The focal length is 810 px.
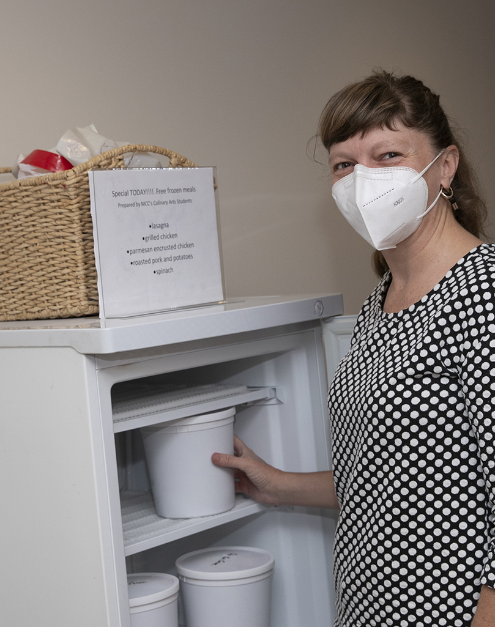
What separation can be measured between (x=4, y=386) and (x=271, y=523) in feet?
2.15

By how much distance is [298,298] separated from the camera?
1.52 m

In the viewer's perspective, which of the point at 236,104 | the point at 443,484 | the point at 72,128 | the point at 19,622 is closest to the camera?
the point at 443,484

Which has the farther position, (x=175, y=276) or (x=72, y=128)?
(x=72, y=128)

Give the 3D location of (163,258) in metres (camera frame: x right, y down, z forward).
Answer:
(-0.14, -0.09, 1.38)

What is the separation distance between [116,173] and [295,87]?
40.4 inches

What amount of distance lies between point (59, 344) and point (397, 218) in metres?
0.54

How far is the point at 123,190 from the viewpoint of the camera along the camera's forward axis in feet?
4.36

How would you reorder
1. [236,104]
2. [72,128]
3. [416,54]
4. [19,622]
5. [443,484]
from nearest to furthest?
[443,484] → [19,622] → [72,128] → [236,104] → [416,54]

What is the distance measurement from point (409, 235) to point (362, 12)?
1.37m

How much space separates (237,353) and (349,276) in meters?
1.02

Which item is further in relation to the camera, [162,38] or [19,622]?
[162,38]

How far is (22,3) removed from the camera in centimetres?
170

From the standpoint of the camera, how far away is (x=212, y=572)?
1442mm

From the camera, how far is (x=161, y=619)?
52.2 inches

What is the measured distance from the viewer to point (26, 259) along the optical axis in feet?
4.69

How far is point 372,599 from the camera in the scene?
1.19m

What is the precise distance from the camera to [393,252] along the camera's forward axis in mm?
1291

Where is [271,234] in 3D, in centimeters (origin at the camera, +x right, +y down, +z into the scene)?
(6, -21, 214)

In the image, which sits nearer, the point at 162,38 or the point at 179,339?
the point at 179,339

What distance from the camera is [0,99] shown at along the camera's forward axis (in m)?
1.67

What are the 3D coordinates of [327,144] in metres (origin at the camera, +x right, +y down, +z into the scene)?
(0.13, -0.28, 1.34)

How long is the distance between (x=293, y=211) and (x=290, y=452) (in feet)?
2.66
